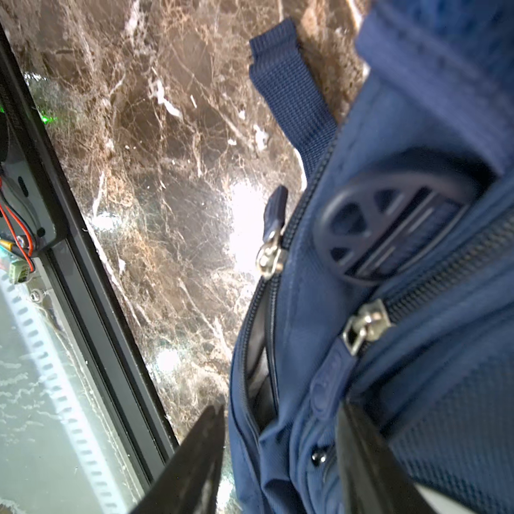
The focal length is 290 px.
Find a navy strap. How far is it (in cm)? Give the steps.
Position in the image: (279, 72)
Opposite edges: (270, 109), (318, 89)
Size in the image = √((318 - 270)² + (109 - 89)²) = 52 px
Physical size ≈ 2.6 cm
Depth = focal length × physical size / size in the image = 290 × 2.6 / 52 = 14.5 cm
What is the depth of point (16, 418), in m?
0.31
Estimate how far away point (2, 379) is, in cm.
30.7
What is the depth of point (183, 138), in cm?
18.6
